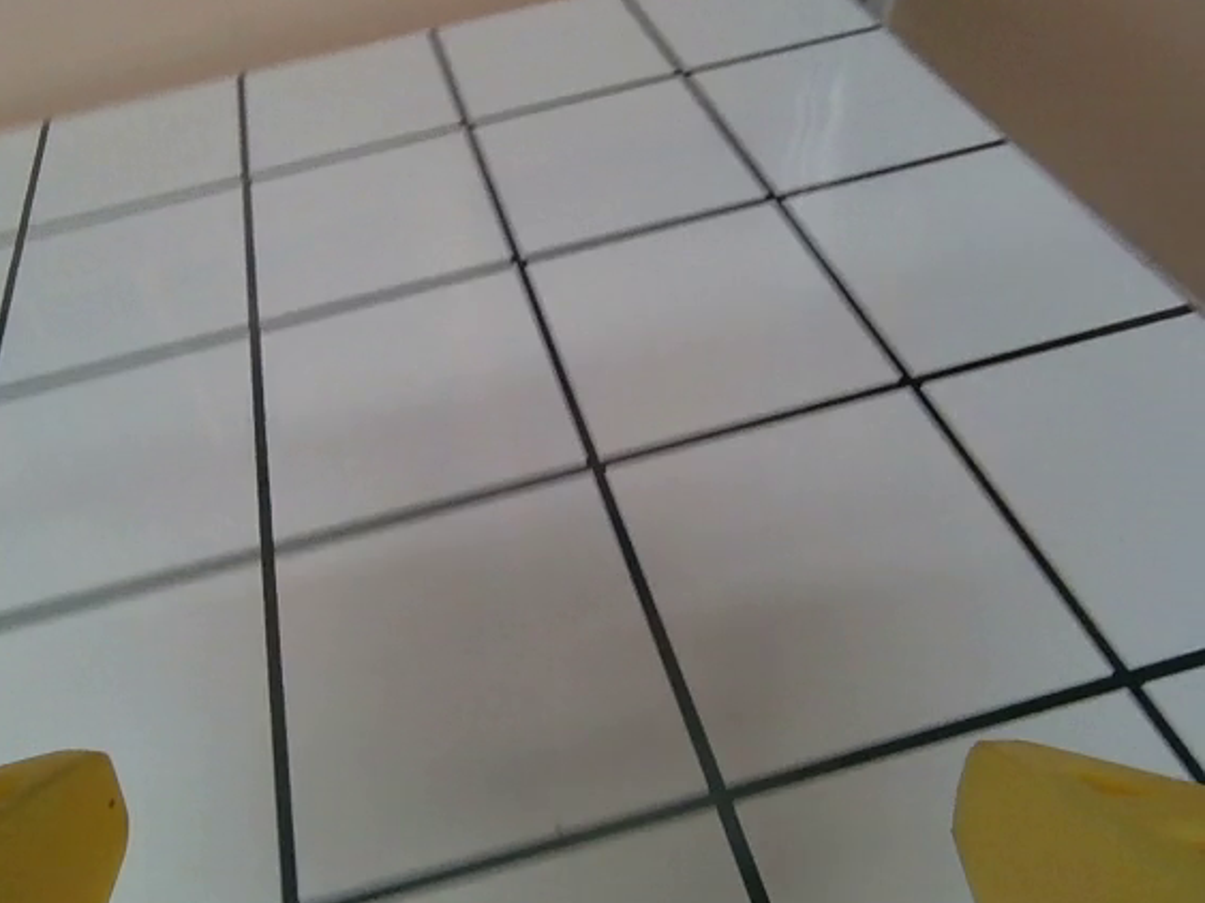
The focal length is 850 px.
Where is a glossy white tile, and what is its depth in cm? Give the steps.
Pixel: (621, 161)
Edge pixels: (501, 190), (720, 138)
Size in the image = sqrt((720 - 501)**2 + (190 - 138)**2) = 225 px
True size ~ 9.2 cm
Distance = focal length * true size / size in the image = 850 * 9.2 / 225 = 34.8 cm
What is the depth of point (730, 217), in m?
0.313
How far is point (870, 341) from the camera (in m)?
0.268
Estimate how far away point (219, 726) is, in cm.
21.5
